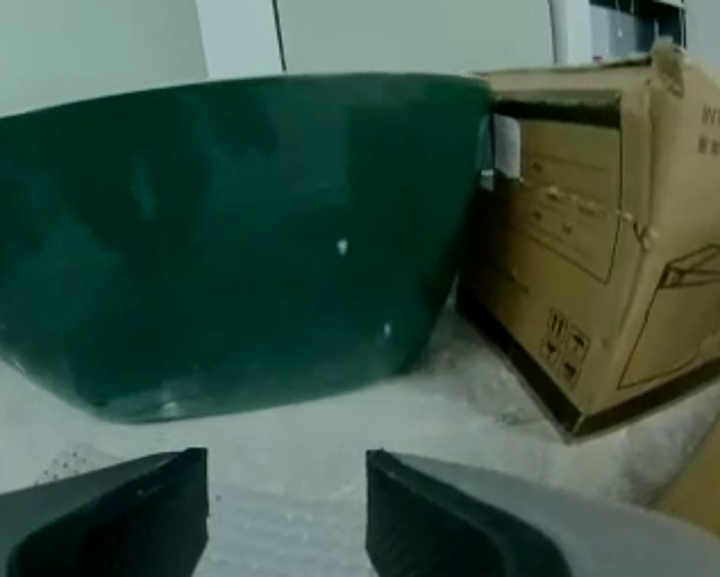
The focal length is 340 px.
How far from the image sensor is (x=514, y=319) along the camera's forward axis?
0.665m

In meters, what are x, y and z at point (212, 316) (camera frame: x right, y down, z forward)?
(-0.205, 0.041, 0.448)

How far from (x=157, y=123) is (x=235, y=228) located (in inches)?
5.88

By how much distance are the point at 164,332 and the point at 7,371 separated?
75.1 cm

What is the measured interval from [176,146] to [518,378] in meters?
0.697

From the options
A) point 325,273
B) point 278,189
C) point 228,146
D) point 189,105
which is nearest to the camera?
point 189,105

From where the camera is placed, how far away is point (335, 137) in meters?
0.375

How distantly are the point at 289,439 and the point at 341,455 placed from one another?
0.094 metres

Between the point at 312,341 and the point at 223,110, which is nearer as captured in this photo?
the point at 223,110

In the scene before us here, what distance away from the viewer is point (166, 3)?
745mm

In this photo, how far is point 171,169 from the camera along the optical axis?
32.4 centimetres

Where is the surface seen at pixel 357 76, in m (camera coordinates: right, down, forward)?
(0.005, -0.232, 0.345)

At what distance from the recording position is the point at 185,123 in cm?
30.5

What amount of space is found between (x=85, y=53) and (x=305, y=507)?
1.387 metres

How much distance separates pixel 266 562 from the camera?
0.361 meters

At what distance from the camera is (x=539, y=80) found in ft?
1.532

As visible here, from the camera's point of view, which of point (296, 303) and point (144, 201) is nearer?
point (144, 201)

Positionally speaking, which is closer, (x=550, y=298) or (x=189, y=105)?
(x=189, y=105)

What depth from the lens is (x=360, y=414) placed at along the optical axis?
0.601 meters

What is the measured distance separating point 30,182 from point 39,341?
0.264m

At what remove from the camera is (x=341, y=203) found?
426mm

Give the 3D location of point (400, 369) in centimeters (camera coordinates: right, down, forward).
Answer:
(8.4, 16.0, 68.4)

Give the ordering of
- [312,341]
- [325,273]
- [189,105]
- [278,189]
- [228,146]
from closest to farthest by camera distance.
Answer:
[189,105] < [228,146] < [278,189] < [325,273] < [312,341]
